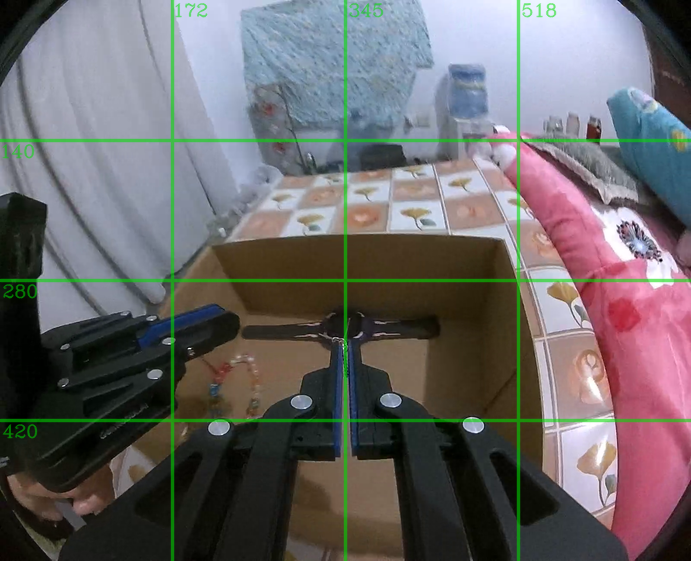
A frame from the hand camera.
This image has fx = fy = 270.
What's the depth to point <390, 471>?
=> Close to 17.9 centimeters.
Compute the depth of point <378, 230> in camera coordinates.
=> I'd say 41.0 centimeters.
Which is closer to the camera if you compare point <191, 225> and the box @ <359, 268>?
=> The box @ <359, 268> is closer.
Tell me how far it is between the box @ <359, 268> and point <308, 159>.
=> Somewhere around 181.6 centimeters.
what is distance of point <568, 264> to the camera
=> Looks like 26.3 centimeters.
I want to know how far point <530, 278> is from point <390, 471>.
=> Roughly 26.2 centimeters in a straight line.
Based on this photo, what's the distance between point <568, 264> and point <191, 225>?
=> Close to 173.4 centimeters.
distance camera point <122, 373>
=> Estimated at 7.7 centimeters.
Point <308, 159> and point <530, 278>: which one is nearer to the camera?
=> Should be point <530, 278>.
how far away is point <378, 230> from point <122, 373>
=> Around 38.5 centimeters, point to point.
